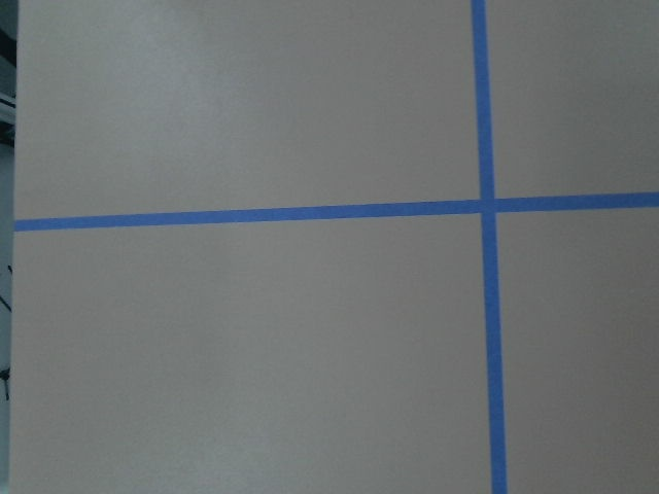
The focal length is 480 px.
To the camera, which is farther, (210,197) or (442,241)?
(210,197)

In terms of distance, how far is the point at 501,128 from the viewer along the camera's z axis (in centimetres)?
34.0

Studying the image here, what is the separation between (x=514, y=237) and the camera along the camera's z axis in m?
0.334

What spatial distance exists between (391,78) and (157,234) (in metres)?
0.220

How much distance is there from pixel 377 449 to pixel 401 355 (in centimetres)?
6.9

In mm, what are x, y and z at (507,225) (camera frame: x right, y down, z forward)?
(124, -17, 335)

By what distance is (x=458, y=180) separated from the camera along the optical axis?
0.343 m

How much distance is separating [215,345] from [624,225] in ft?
0.998

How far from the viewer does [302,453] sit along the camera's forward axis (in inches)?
13.93

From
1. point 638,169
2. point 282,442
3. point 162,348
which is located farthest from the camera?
point 162,348

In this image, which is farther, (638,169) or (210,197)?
(210,197)

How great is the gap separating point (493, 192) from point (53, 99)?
0.375 m

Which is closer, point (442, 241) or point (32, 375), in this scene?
point (442, 241)

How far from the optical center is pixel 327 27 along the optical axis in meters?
0.370

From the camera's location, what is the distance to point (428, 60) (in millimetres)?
353

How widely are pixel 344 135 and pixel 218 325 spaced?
0.575 ft

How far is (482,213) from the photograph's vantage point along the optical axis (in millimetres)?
339

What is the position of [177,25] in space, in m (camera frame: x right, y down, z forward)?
(-0.126, -0.186, 0.395)

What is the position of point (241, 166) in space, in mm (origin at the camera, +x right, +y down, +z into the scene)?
(-70, -66, 376)

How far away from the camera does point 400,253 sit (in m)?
0.348

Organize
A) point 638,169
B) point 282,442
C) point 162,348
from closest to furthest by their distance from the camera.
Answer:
point 638,169 → point 282,442 → point 162,348

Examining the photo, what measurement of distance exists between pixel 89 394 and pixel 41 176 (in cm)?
19.0

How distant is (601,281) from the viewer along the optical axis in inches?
12.64
